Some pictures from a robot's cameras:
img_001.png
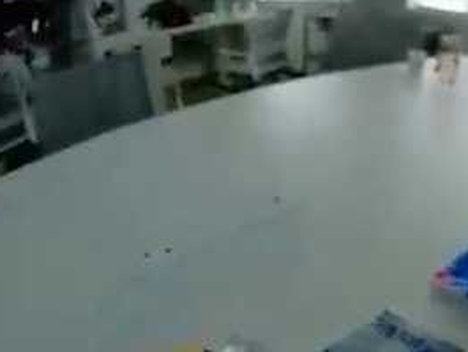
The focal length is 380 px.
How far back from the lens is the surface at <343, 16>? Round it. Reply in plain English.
The depth is 3.1 m.
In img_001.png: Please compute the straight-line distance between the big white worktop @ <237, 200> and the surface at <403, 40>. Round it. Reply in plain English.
Straight line: 2.6 m.
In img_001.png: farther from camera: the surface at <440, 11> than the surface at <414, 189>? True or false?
true
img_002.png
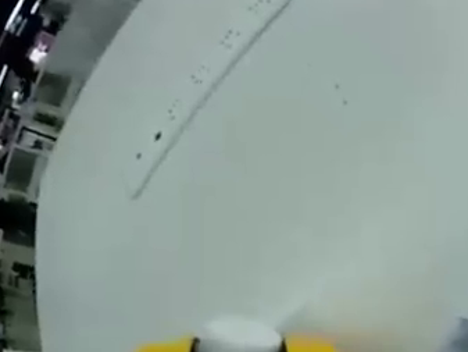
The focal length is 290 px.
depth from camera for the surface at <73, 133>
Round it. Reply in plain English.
0.6 m.
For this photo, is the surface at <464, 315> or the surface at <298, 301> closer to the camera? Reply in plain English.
The surface at <464, 315>, by the look of it.
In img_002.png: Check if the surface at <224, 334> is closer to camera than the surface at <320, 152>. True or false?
true
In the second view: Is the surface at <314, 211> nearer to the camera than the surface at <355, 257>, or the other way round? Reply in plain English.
Pretty sure it's the surface at <355, 257>.
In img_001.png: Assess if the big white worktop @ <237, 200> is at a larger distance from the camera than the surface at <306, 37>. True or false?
false
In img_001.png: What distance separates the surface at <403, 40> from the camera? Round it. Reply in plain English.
Maybe 2.6 m.
